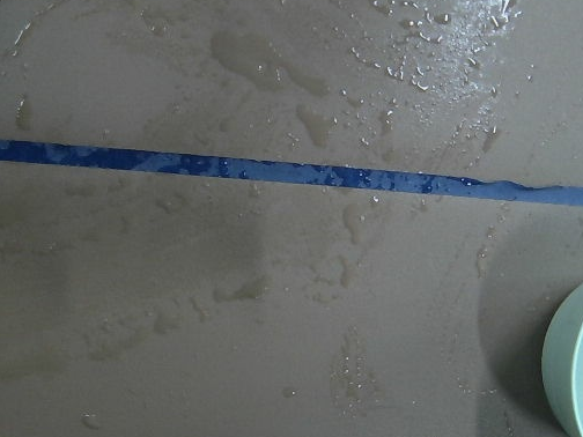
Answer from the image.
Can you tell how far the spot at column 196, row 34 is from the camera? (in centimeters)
As far as I can tell, the spot at column 196, row 34 is 26.7 cm from the camera.

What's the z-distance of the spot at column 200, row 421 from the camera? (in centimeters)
Along the camera's viewing axis, the spot at column 200, row 421 is 25.2 cm out.

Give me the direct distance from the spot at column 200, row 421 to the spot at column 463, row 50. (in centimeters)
From the spot at column 200, row 421 to the spot at column 463, row 50 it is 22.7 cm.

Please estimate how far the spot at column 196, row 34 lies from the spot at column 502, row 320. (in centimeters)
The distance from the spot at column 196, row 34 to the spot at column 502, row 320 is 20.9 cm.

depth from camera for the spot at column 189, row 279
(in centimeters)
The scene depth at the spot at column 189, row 279 is 25.7 cm.

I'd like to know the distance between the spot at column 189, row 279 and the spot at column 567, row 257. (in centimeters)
The distance separating the spot at column 189, row 279 and the spot at column 567, row 257 is roughly 19.2 cm.

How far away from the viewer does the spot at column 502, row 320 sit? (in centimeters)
In this image, the depth of the spot at column 502, row 320 is roughly 27.0 cm.

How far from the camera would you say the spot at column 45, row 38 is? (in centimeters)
The z-distance from the camera to the spot at column 45, row 38 is 26.0 cm.

